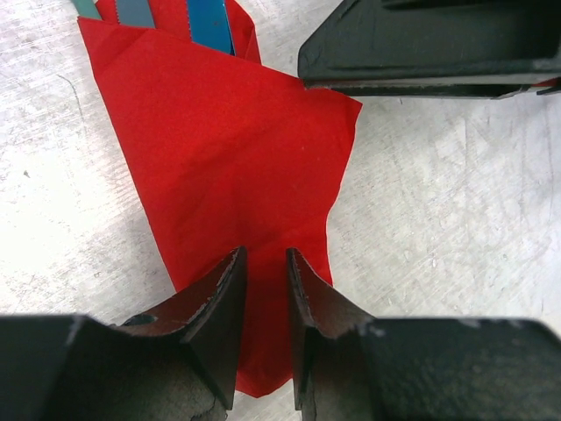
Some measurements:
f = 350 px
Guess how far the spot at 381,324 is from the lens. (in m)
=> Close to 0.033 m.
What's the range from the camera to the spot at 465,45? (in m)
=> Roughly 0.104 m.
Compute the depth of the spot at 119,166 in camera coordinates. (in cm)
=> Close to 15.2 cm.
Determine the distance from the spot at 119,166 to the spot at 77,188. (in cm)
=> The distance is about 1.9 cm.
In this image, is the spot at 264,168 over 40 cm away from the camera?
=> no
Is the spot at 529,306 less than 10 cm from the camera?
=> no
